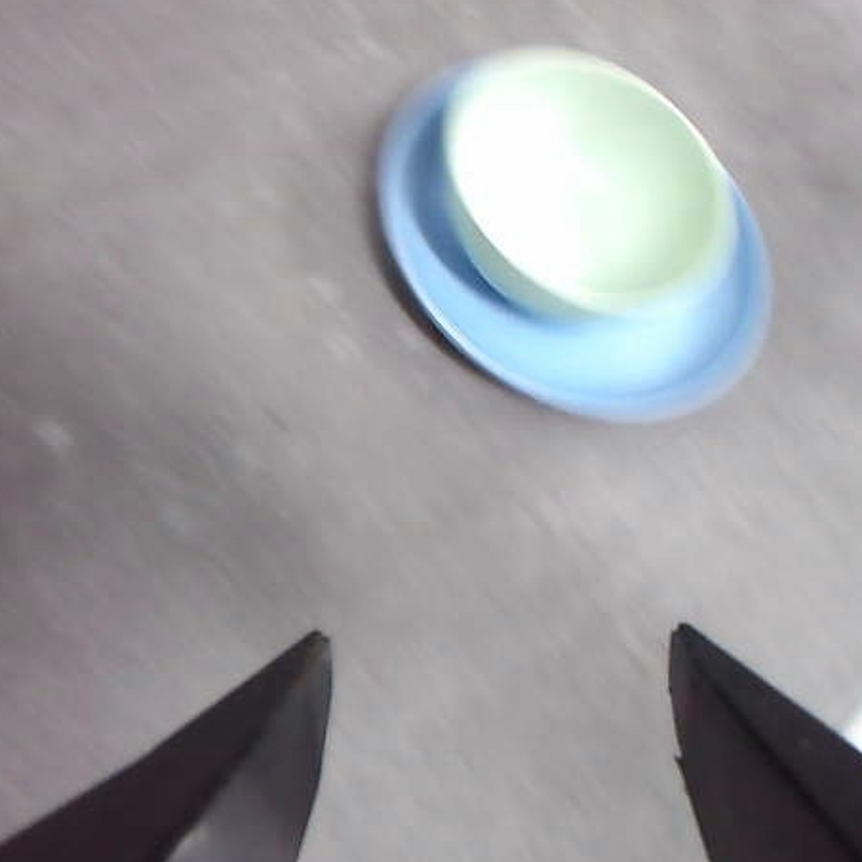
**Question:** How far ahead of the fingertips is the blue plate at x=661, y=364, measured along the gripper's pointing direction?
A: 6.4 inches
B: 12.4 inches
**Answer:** B

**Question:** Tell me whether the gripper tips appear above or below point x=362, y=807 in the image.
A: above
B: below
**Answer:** A

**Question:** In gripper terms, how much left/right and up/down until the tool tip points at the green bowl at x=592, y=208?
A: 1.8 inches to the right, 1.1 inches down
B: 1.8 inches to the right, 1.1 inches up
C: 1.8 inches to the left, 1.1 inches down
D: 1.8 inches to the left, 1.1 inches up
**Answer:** B

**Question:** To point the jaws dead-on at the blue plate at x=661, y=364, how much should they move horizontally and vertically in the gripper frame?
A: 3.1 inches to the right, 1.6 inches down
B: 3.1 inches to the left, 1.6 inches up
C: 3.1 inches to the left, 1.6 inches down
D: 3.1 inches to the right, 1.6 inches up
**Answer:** A

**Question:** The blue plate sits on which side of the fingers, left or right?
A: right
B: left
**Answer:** A

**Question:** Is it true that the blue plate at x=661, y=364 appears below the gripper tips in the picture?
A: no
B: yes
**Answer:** A

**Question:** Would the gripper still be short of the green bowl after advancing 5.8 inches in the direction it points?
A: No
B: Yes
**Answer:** B

